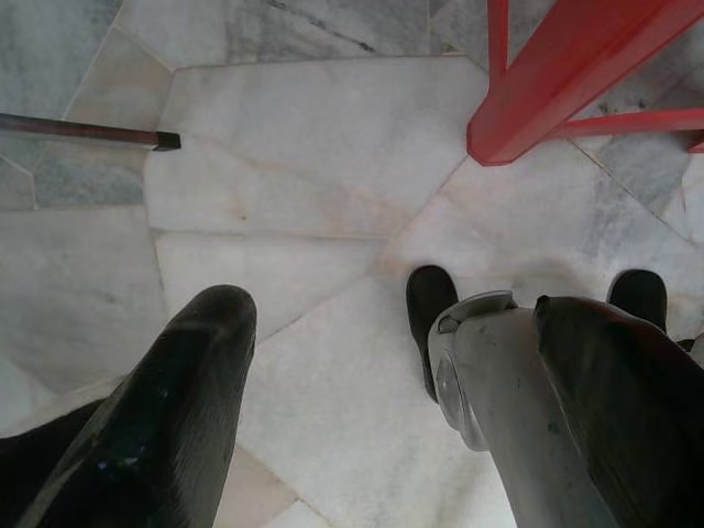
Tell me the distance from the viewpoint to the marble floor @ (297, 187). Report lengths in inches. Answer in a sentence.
The scene depth at the marble floor @ (297, 187) is 25.2 inches.
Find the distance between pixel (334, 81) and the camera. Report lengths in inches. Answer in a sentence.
From the viewpoint of this photo, pixel (334, 81) is 24.9 inches away.
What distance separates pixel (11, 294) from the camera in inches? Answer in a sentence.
Along the camera's viewing axis, pixel (11, 294) is 26.5 inches out.
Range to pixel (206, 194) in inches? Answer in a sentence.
Measured from the camera, pixel (206, 194) is 25.6 inches away.
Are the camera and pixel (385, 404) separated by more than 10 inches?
Yes
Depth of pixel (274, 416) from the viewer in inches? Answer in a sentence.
The camera sees pixel (274, 416) at a depth of 25.6 inches.
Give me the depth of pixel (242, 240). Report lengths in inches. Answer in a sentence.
The estimated depth of pixel (242, 240) from the camera is 25.5 inches.
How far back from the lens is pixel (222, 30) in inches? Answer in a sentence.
The camera sees pixel (222, 30) at a depth of 25.2 inches.
